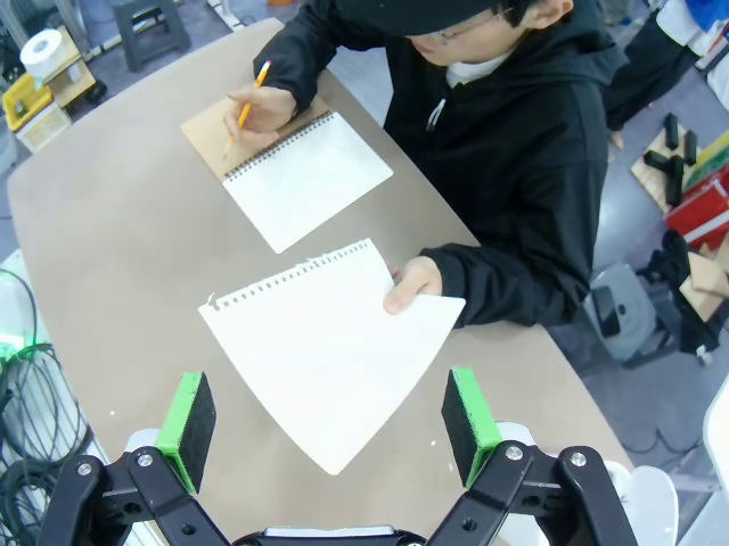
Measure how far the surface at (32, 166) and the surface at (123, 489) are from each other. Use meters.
0.750 metres.
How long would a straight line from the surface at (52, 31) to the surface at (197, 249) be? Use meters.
1.700 metres.
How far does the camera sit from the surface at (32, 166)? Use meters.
0.544 metres.
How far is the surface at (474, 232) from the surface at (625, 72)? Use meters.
1.387 metres.
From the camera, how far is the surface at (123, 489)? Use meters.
0.080 metres.
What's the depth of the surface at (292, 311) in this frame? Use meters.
0.311 metres.
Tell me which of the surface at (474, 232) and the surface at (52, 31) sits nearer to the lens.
The surface at (474, 232).
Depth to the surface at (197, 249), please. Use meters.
0.535 metres.
